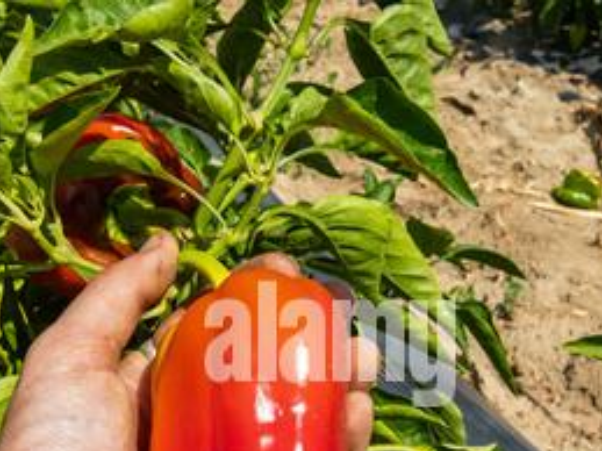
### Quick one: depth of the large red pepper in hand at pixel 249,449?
28.2 inches

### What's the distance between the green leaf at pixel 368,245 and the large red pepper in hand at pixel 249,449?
4.0 inches

